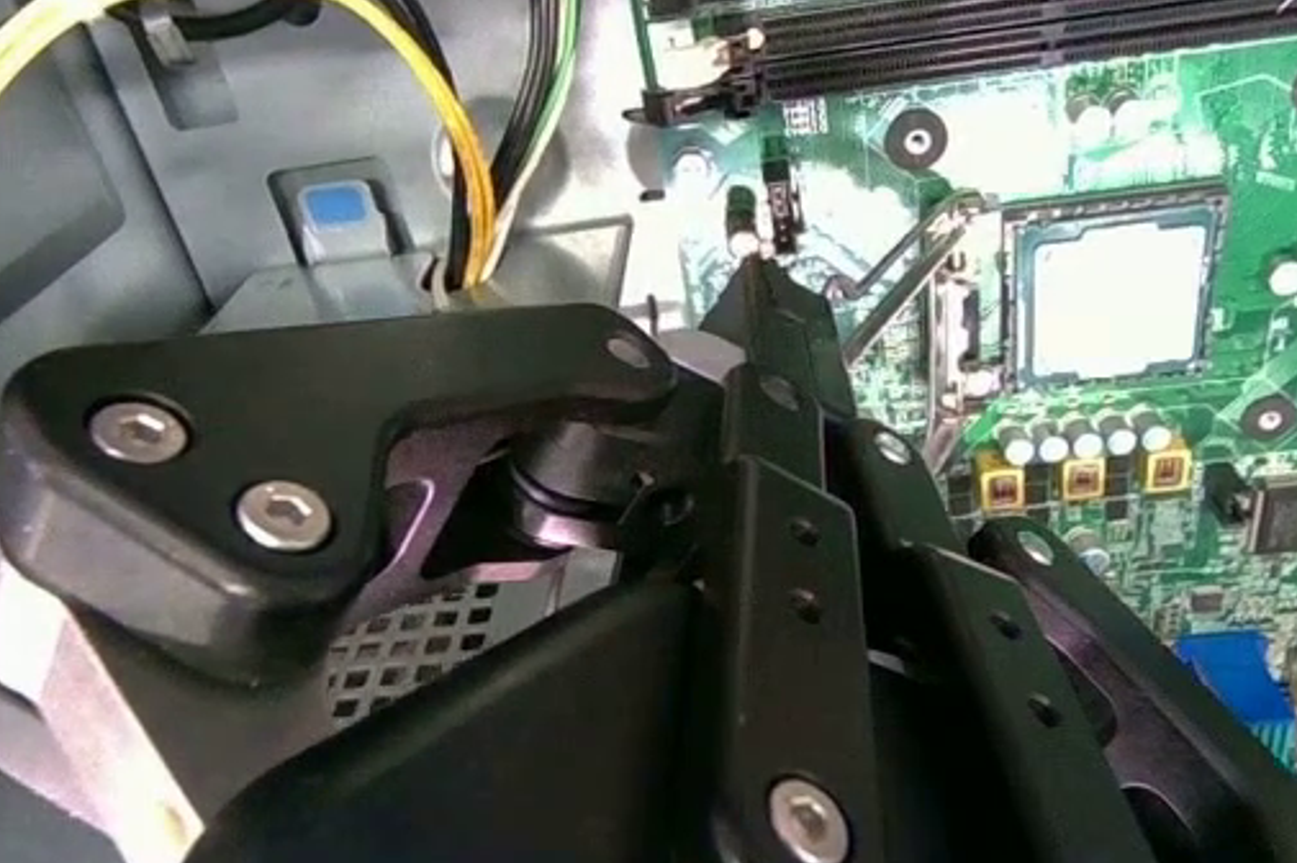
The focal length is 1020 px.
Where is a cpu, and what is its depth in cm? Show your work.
Position in the image: (1118, 286)
Endpoints: (1016, 301), (1208, 285)
Size in the image = √((1208 − 1016)² + (301 − 285)²) = 193 px
True size ≈ 3.8 cm
Depth = focal length × true size / size in the image = 1020 × 3.8 / 193 = 20.1 cm
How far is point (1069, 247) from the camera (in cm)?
20.1
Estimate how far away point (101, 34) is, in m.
0.199
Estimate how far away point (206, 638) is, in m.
0.068
